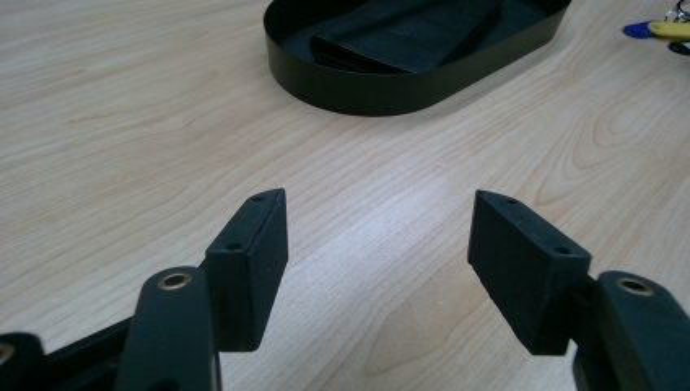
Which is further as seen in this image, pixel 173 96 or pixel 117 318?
pixel 173 96

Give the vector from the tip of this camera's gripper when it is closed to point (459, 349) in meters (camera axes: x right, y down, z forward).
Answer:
(0.036, 0.054, 0.027)

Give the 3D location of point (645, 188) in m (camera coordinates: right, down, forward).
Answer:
(0.173, -0.005, 0.202)

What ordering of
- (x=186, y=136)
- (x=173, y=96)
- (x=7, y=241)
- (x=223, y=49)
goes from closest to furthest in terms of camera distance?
(x=7, y=241) → (x=186, y=136) → (x=173, y=96) → (x=223, y=49)

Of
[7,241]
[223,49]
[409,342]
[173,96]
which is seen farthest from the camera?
[223,49]

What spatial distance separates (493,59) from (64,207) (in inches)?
11.31

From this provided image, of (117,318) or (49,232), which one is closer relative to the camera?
(117,318)

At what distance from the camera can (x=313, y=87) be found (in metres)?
0.228

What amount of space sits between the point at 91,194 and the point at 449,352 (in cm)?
19.0

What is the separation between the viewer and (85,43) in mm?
281

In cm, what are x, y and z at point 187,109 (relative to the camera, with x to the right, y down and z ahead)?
(-10.4, -5.7, 23.1)

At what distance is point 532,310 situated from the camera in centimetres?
7.4

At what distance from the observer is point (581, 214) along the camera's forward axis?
188 millimetres

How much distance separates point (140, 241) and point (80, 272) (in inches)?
1.03

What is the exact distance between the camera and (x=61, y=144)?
0.206m

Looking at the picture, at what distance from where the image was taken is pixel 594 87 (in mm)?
269

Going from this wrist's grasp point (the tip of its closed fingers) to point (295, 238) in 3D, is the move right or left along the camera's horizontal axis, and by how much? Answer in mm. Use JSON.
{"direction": "left", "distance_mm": 34}

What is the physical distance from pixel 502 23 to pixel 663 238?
9.57 inches

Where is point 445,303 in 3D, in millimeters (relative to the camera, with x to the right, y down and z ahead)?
(43, 47, 152)

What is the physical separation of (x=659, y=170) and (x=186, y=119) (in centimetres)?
29.4

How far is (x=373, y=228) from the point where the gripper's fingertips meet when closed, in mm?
64

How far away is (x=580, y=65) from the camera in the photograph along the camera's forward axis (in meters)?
0.289

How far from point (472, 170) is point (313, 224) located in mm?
99

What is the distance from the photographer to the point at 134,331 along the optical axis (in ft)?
0.177

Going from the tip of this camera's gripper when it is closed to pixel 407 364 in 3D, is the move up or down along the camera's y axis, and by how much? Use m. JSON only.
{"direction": "down", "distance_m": 0.057}

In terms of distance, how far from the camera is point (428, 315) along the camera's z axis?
0.149 meters
